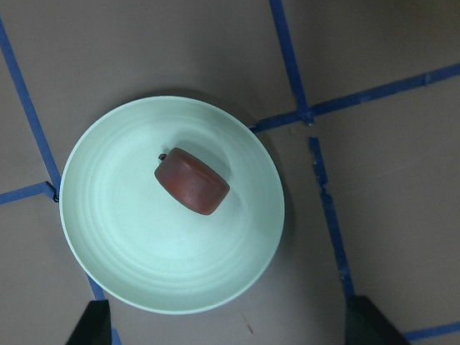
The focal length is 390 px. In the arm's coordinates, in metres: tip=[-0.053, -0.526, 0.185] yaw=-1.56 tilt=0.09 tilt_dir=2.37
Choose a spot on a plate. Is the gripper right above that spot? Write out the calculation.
Plate: pixel (162, 257)
Spot straight below the gripper: (224, 201)
Offset right in the picture ~ -0.061 m
Offset up in the picture ~ -0.062 m
Picture right, in the arm's axes = (cos(yaw), sin(yaw)) = (cos(-1.56), sin(-1.56)) = (0.011, -1.000)
Picture up, in the arm's axes = (-sin(yaw), cos(yaw)) = (1.000, 0.011)
Move = offset right * picture right + offset up * picture up = -0.061 * (0.011, -1.000) + (-0.062) * (1.000, 0.011) = (-0.063, 0.060) m
Goal = tip + move = (-0.053, -0.526) + (-0.063, 0.060) = (-0.116, -0.466) m
Length of the move = sqrt((-0.063)**2 + 0.060**2) = 0.087 m
Lined up (within 0.02 m)? 0.087 >= 0.02, so no
